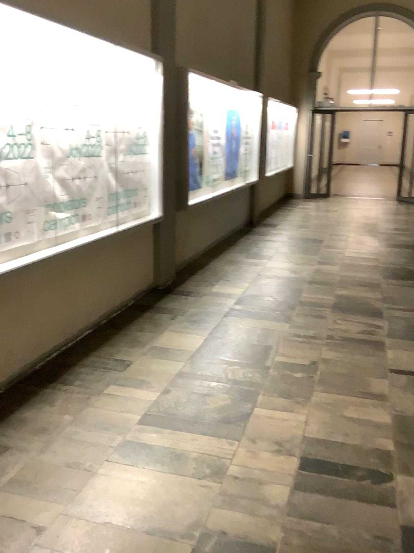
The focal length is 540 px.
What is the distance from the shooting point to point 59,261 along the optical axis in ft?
12.2

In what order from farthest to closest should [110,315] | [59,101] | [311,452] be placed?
[110,315]
[59,101]
[311,452]

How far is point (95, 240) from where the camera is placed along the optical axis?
415 cm

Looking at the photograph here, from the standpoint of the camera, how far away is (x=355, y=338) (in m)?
4.27

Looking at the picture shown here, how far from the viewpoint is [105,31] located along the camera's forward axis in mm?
3945

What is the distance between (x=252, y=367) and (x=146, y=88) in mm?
2608

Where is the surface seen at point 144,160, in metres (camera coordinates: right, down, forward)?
(-0.56, -1.04, 4.83)

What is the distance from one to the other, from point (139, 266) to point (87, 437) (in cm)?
233

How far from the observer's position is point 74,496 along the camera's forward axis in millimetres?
2372

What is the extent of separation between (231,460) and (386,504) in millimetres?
718

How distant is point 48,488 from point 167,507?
1.75ft

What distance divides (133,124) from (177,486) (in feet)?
10.1

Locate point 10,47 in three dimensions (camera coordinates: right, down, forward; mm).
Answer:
(-1071, -1245, 2898)

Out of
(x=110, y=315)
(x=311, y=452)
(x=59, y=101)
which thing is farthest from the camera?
(x=110, y=315)

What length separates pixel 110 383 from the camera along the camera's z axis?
3.43 m

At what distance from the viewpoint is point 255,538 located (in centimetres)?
217

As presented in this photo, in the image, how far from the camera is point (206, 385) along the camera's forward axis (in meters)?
3.43

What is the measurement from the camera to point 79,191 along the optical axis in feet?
12.6

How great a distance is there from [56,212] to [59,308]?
2.21 feet

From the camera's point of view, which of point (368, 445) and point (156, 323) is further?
point (156, 323)

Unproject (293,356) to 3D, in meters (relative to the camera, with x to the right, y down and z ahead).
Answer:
(0.62, 0.57, 3.89)

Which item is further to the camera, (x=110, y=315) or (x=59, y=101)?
(x=110, y=315)

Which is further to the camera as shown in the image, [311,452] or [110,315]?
[110,315]
